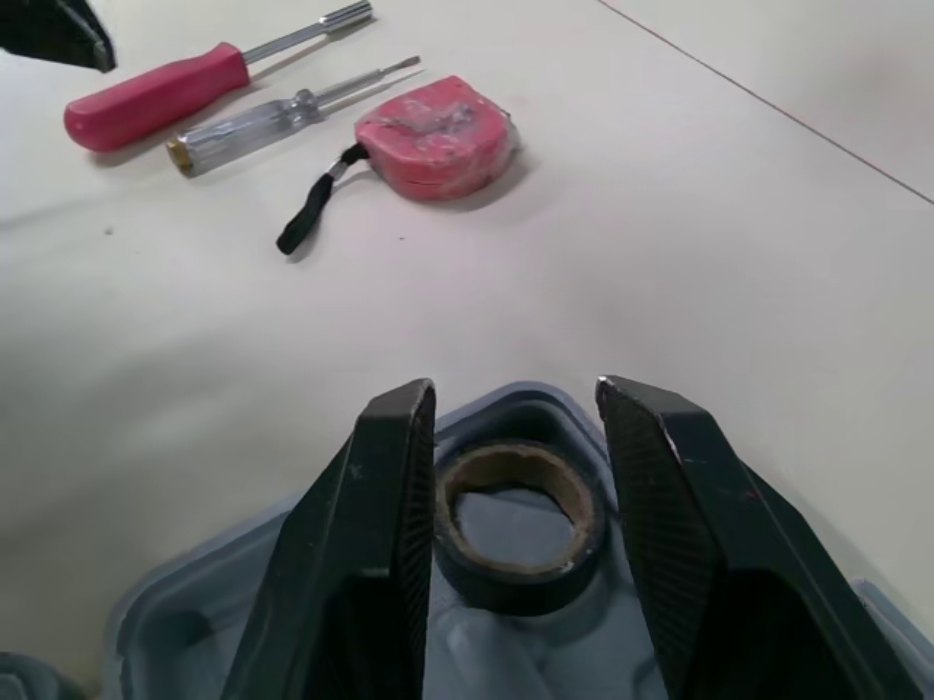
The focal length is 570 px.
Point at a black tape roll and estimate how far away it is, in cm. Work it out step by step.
Location: (507, 589)
Edge pixels: (520, 444), (520, 614)
Span in pixels = 614 - 444 = 170 px
Actual span: about 4.0 cm
Depth = focal length * actual span / span in pixels = 570 * 4.0 / 170 = 13.4 cm
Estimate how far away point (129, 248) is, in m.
0.23
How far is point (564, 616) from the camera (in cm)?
12.7
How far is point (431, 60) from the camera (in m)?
0.30
